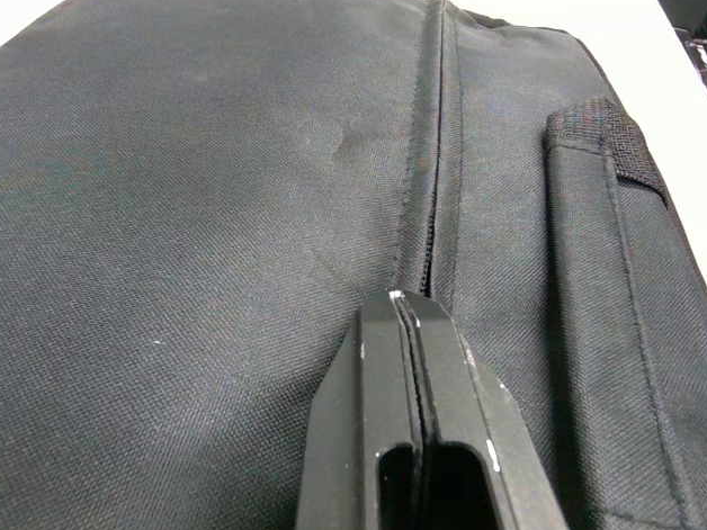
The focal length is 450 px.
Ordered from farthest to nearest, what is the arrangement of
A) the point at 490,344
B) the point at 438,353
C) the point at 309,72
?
the point at 309,72 > the point at 490,344 > the point at 438,353

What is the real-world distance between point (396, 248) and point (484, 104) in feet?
0.26

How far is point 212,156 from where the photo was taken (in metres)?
0.12

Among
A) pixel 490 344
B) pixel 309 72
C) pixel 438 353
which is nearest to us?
pixel 438 353

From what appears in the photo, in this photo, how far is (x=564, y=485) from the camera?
78 mm

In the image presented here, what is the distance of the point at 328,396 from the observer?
0.07 metres

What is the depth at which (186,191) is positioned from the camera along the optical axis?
0.364 ft

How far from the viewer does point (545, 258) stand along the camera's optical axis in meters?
0.11

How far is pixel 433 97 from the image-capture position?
0.15 meters

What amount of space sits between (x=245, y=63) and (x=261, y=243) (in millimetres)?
86

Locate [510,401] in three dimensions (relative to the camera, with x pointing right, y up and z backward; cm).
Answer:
(2.4, -2.0, -6.6)

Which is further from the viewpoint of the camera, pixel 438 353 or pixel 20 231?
pixel 20 231

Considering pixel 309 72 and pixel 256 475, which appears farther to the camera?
pixel 309 72

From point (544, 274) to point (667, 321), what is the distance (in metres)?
0.03

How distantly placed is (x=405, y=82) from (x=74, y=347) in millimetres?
131

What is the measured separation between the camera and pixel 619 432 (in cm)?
8.1

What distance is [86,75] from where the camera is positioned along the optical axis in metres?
0.15

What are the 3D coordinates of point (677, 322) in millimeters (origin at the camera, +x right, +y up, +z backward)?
(77, -14, -104)

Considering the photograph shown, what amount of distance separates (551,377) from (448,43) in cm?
14.7

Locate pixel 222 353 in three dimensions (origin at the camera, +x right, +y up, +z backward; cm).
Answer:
(-2.6, -1.7, -8.7)

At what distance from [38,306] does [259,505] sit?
61 millimetres

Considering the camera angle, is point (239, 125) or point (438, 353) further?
point (239, 125)

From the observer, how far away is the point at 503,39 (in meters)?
0.20
